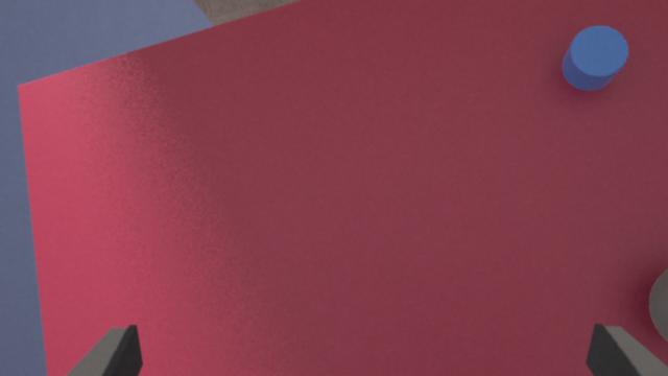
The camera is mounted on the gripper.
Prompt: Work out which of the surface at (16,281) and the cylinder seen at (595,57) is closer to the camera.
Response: The cylinder seen at (595,57), it seems.

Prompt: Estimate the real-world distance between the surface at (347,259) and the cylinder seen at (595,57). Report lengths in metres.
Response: About 0.159 metres apart.

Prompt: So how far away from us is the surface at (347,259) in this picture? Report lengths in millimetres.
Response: Estimated at 296 millimetres.

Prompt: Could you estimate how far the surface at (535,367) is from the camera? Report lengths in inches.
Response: Maybe 10.6 inches.

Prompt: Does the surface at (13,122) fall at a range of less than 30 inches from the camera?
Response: No

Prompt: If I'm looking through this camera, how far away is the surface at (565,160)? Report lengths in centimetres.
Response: I'd estimate 28.5 centimetres.

